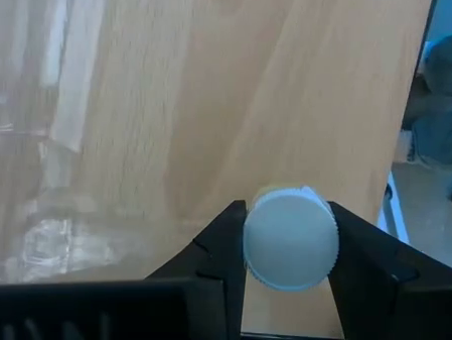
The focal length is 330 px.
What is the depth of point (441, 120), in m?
0.981
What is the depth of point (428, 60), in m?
1.015
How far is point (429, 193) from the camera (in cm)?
114.0
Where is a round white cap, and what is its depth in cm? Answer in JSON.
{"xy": [290, 233], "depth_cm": 8.8}
